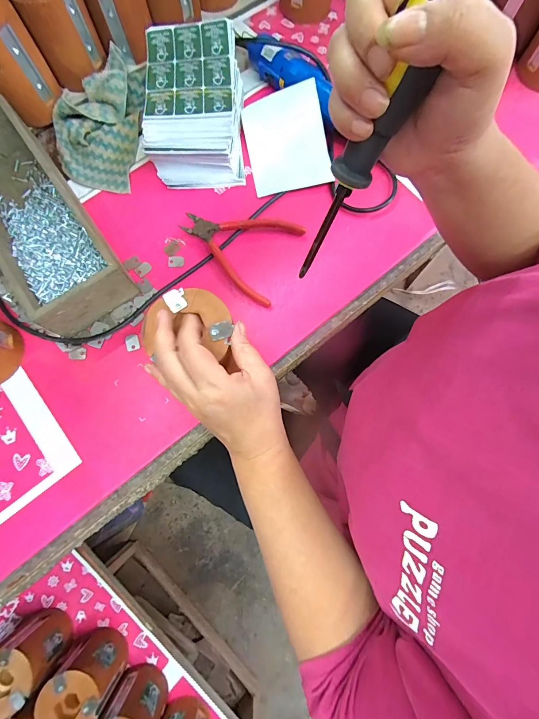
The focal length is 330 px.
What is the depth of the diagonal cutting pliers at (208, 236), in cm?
40.5
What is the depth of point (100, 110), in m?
0.42
